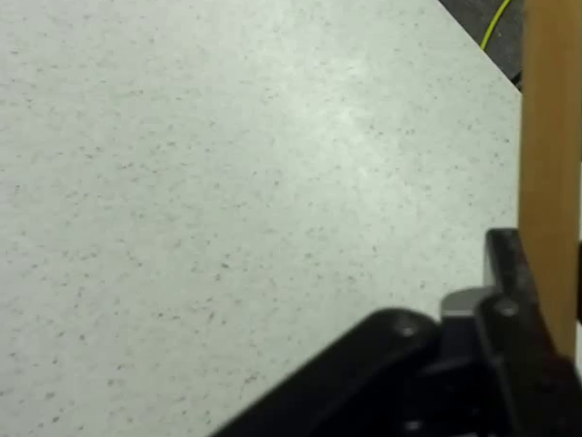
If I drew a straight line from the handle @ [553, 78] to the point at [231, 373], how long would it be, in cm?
roughly 19.5 cm
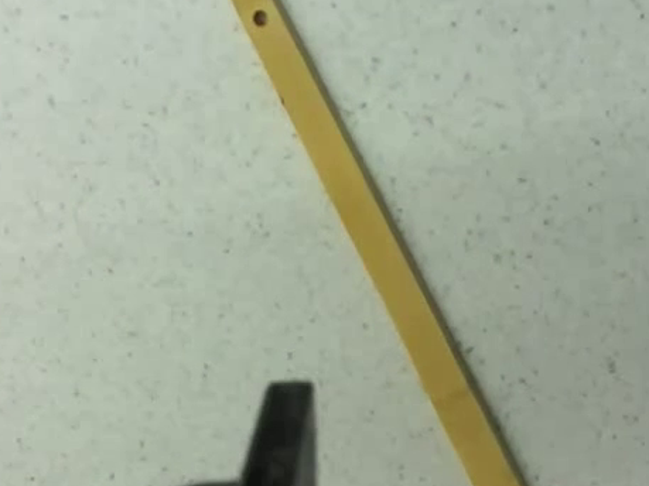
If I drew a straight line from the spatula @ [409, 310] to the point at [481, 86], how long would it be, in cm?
roughly 8.1 cm
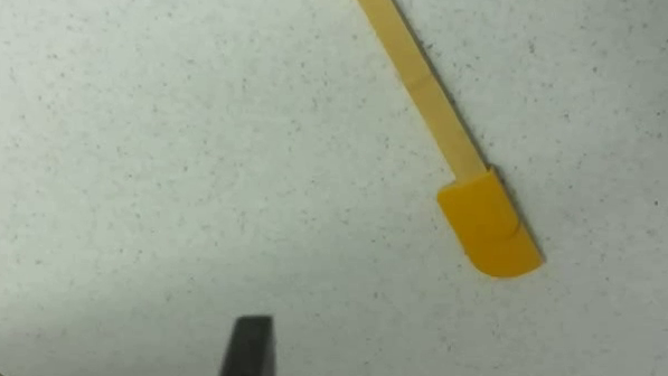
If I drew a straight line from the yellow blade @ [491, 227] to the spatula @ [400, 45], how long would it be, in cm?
roughly 11.6 cm
